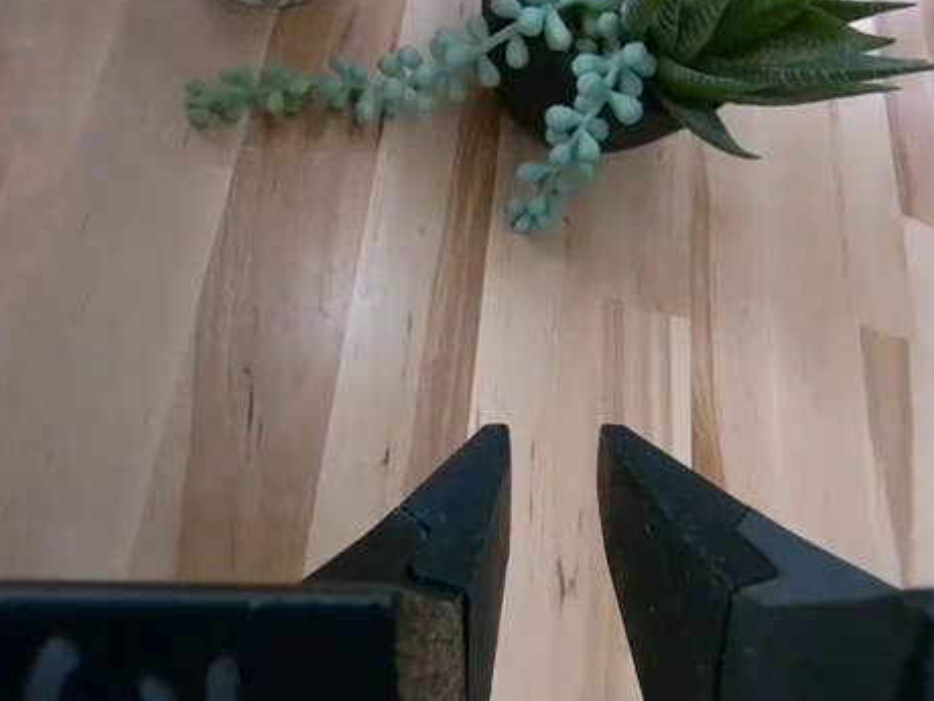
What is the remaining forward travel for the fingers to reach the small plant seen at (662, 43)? about 11.5 cm
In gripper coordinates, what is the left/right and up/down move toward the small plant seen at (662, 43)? right by 3.7 cm, up by 7.2 cm
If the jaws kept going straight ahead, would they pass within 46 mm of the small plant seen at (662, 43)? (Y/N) N
